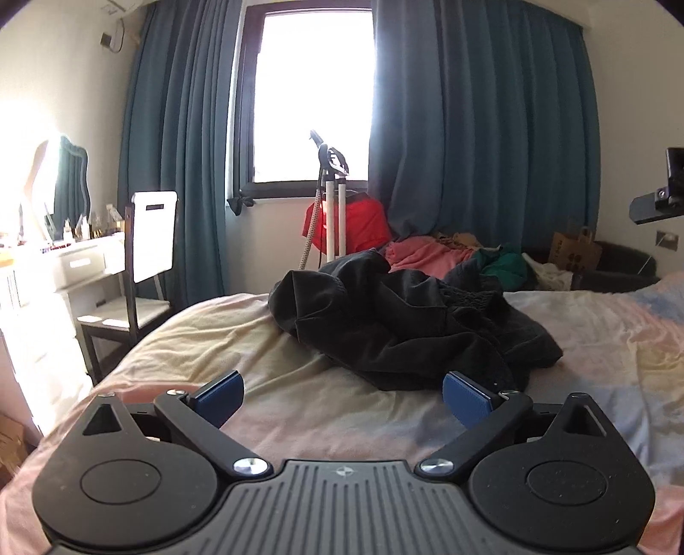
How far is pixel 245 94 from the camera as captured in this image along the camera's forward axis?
160.3 centimetres

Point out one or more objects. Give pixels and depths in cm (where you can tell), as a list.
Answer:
- paper bag (576,252): 147.7 cm
- dresser (51,273)
- garment steamer stand (331,205)
- bed (240,341): 49.4 cm
- crumpled black garment (402,324): 41.5 cm
- white chair (145,255): 116.2 cm

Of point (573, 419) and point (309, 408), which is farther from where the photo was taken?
point (309, 408)

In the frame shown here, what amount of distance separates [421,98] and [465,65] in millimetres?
379

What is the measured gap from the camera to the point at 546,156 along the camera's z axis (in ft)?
5.120

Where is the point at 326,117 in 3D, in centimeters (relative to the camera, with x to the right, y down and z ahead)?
(-10.0, -104.9, 164.7)

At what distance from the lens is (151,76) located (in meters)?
1.361

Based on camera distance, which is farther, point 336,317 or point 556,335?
point 556,335

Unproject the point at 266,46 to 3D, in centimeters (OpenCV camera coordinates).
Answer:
(-48.2, -157.8, 151.3)

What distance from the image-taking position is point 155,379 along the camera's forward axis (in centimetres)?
37.8

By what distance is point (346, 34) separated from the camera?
1.478m

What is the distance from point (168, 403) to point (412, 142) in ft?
5.745

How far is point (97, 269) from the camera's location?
1.060 meters

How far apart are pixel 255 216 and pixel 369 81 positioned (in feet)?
3.416

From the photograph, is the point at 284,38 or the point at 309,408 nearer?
the point at 309,408

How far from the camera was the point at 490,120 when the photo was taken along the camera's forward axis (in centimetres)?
150.2

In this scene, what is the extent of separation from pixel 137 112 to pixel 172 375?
192.7 cm

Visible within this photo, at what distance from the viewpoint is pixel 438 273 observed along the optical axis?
4.470 ft
